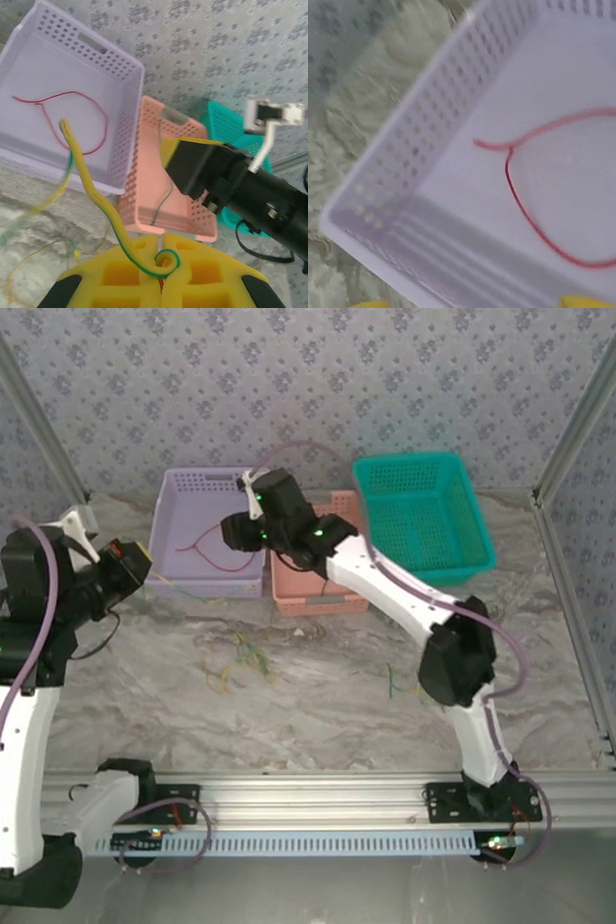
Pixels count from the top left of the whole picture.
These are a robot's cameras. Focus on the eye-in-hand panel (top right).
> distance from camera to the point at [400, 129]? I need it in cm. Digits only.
36.7
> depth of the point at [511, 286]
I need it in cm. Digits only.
33.1
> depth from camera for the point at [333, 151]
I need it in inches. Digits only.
18.9
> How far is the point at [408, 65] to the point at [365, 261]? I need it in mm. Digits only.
287
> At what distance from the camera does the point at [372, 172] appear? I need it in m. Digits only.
0.356
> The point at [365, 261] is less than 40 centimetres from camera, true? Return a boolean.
True
